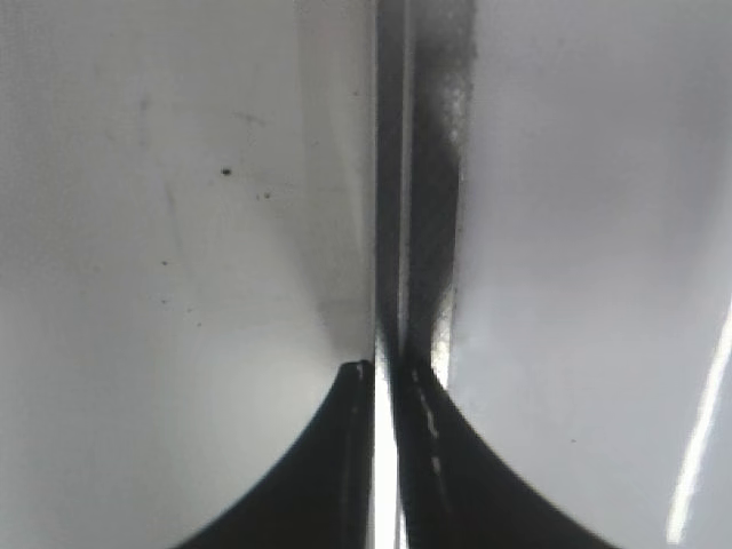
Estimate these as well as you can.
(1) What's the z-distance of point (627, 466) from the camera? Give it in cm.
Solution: 14.1 cm.
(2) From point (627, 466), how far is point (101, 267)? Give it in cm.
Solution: 13.2 cm.
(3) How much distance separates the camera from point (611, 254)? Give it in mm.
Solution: 119 mm.
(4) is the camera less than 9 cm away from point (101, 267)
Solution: No.
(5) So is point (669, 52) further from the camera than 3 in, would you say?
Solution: Yes.
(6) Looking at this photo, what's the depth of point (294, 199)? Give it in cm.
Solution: 11.3 cm.
